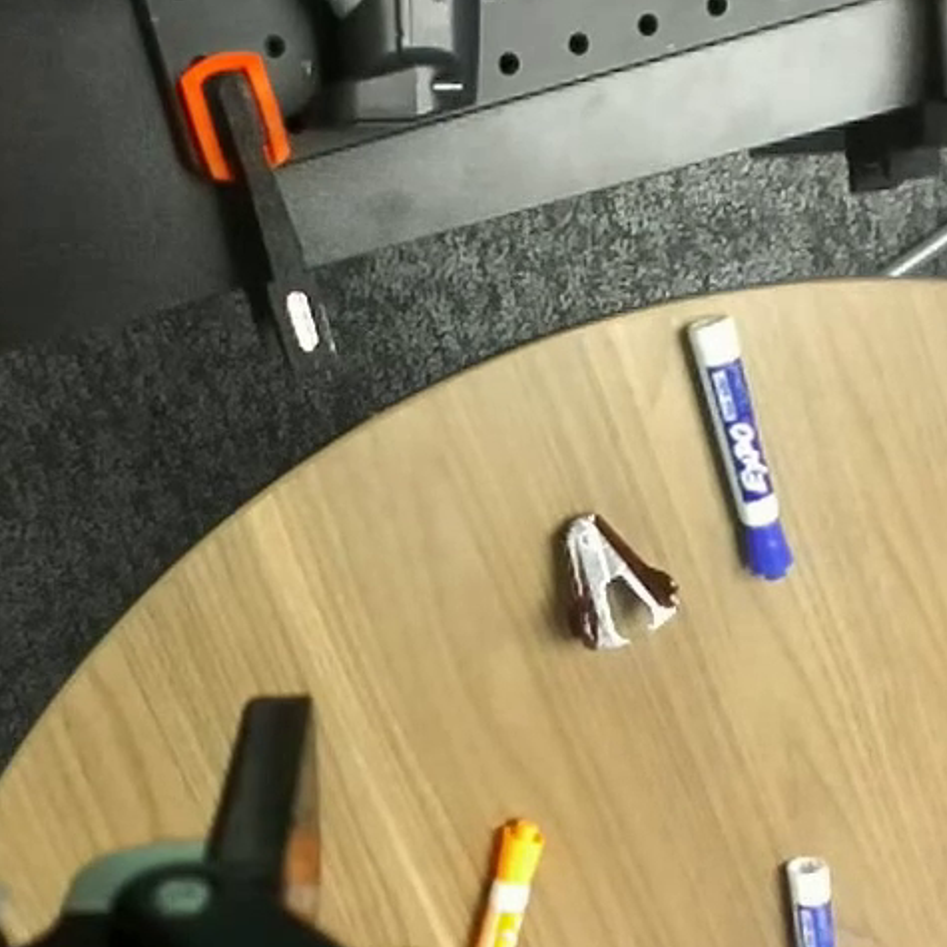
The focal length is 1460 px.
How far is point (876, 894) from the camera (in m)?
0.720
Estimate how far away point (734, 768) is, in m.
0.688
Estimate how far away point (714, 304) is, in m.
0.633
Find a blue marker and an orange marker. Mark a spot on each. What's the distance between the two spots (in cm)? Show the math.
Blue marker: pixel (710, 331), depth ≈ 62.9 cm
Orange marker: pixel (515, 860), depth ≈ 67.3 cm
Difference in the image plane ≈ 24.9 cm
Depth difference = 67.3 − 62.9 = 4.4 cm
Total distance = √(difference in the image plane² + depth difference²) = √(24.9² + 4.4²) = 25.3 cm
